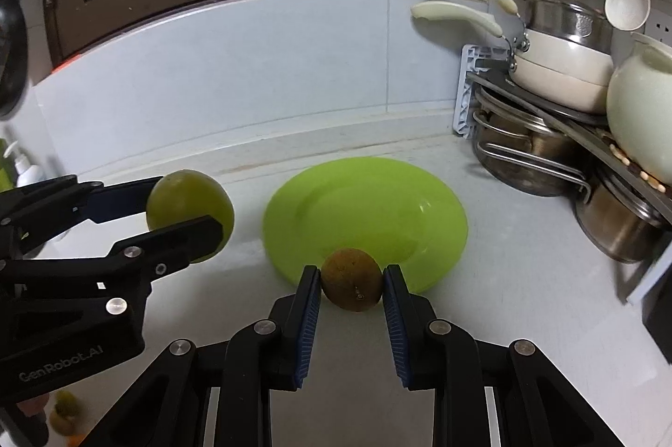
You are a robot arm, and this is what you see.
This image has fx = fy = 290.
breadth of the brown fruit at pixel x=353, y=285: 2.5 cm
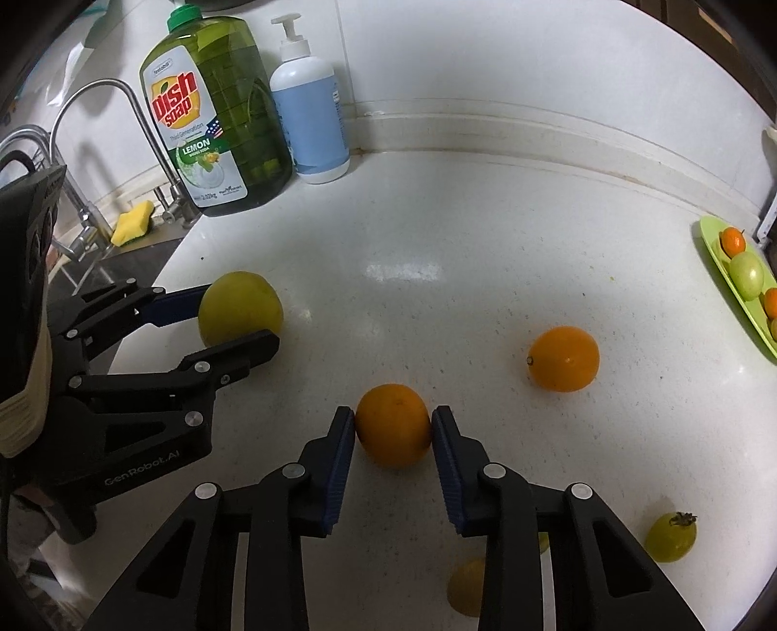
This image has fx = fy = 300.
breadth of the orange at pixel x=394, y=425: 3.0 cm
